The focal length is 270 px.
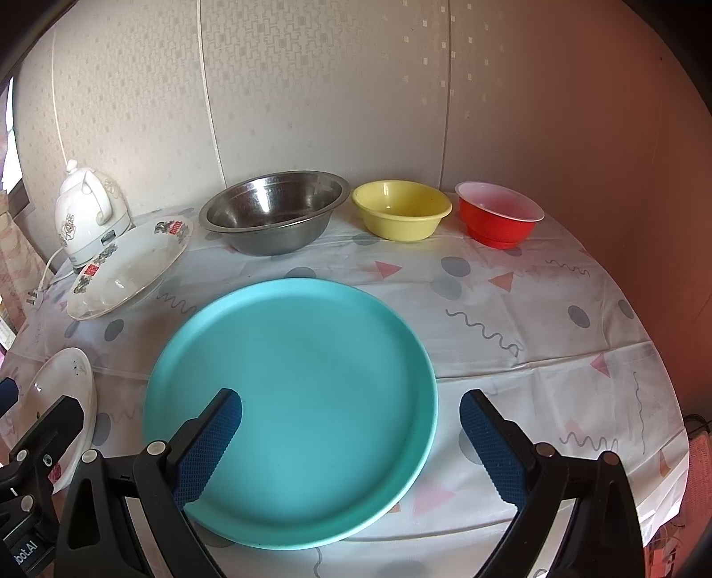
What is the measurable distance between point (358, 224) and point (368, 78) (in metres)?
0.26

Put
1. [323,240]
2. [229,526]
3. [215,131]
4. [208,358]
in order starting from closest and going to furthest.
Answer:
[229,526]
[208,358]
[323,240]
[215,131]

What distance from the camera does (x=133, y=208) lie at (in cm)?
40.7

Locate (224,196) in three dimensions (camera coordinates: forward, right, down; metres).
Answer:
(0.303, -0.162, -0.147)

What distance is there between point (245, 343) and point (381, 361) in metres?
0.10

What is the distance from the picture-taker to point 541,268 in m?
0.26

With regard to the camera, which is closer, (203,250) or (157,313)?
(157,313)

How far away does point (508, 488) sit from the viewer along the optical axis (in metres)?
0.06

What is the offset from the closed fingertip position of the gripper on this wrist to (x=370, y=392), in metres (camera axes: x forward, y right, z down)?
(0.042, 0.012, 0.016)

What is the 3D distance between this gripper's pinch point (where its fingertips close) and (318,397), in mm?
50

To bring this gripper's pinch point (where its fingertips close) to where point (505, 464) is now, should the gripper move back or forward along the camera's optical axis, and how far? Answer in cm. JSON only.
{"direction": "back", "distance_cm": 6.5}

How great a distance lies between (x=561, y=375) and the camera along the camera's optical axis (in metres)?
0.17

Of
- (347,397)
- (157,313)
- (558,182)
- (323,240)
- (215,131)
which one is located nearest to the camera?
(347,397)

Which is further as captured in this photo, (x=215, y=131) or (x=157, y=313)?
(x=215, y=131)

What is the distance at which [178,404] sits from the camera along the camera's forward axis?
0.16 metres

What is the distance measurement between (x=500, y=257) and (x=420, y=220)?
0.347 feet

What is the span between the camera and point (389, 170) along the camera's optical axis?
43.2 centimetres

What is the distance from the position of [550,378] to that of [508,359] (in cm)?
4.1

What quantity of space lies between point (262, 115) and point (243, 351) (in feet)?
1.24

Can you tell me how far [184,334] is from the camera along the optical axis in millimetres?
197

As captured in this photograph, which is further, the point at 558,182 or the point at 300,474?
the point at 558,182

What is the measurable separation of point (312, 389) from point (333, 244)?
0.561ft

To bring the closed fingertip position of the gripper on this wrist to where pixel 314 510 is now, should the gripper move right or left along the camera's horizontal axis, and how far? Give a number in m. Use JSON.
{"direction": "left", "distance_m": 0.020}

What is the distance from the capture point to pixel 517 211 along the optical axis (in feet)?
0.97

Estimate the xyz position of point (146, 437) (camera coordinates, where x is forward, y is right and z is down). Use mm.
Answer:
(133, -139, 87)

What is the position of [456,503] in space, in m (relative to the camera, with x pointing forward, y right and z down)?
(0.118, 0.060, 0.109)

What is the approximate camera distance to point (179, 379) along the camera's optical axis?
177 millimetres
